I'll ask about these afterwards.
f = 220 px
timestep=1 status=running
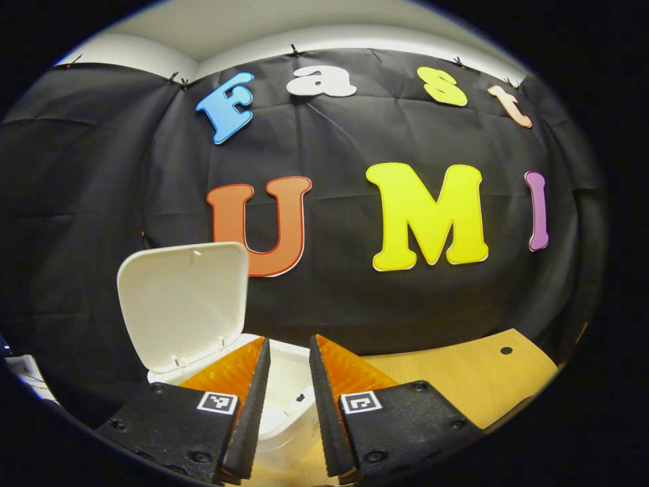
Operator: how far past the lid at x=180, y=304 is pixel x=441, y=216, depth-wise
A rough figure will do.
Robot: about 290 mm
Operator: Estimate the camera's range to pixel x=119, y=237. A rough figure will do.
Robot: about 438 mm
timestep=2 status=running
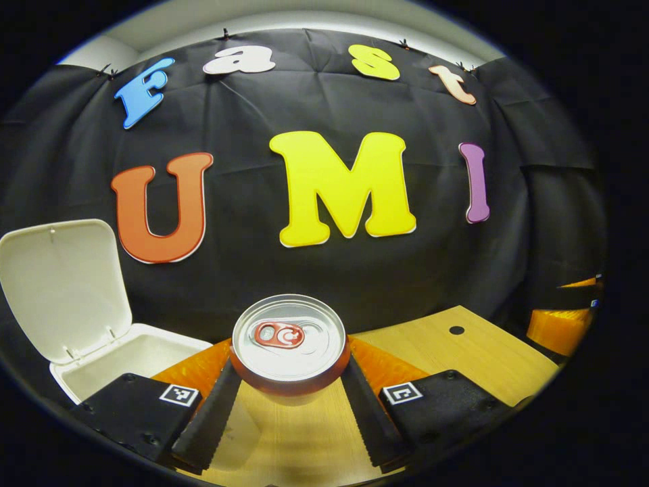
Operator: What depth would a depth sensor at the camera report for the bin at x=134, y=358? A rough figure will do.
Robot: about 162 mm
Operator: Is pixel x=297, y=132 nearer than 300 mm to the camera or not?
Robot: nope
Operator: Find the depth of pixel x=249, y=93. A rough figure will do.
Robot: about 415 mm
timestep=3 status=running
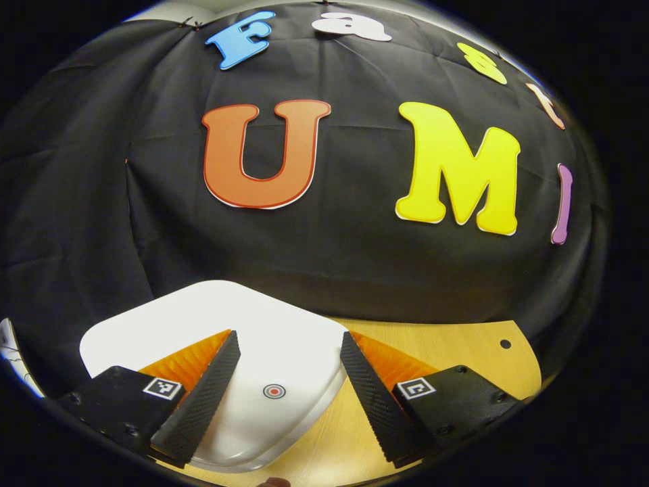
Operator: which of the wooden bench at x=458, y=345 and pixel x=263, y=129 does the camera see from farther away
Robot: the wooden bench at x=458, y=345
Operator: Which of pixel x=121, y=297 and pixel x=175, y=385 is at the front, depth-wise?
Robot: pixel x=175, y=385
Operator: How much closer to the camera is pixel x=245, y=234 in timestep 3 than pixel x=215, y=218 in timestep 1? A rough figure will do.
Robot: 97 mm
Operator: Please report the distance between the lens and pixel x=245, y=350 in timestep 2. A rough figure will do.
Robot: about 98 mm
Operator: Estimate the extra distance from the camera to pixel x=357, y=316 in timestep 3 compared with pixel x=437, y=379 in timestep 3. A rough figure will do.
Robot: about 490 mm
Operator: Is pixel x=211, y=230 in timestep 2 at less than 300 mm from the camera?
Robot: nope
